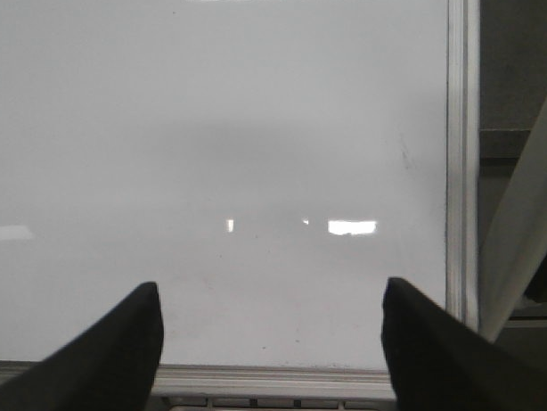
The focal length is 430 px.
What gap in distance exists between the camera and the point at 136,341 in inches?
3.67

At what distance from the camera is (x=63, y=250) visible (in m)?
0.287

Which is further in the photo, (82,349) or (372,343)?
(372,343)

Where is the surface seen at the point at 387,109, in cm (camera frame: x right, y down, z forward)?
(7.4, -6.2, 28.0)

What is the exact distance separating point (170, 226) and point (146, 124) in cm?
6.9

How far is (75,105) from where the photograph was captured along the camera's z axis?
0.285 meters

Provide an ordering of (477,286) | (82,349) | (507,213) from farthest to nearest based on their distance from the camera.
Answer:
(477,286)
(507,213)
(82,349)

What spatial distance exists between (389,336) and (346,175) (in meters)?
0.181

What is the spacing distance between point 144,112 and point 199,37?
6.0cm

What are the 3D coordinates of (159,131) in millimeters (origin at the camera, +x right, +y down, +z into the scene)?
(-74, -48, 284)

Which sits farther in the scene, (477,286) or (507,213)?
(477,286)

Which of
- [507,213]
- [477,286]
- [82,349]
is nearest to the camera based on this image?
[82,349]

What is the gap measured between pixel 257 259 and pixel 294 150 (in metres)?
0.075

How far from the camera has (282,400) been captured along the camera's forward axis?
0.288 m

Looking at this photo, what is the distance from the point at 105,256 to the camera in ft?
0.941

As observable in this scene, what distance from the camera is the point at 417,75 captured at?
27.9cm

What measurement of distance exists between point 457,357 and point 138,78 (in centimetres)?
26.2

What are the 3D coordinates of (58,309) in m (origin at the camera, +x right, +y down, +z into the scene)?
(-0.139, 0.067, 0.288)

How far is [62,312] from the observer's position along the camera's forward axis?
28.8 cm

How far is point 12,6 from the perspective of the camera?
11.15 inches

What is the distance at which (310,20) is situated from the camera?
28.0cm
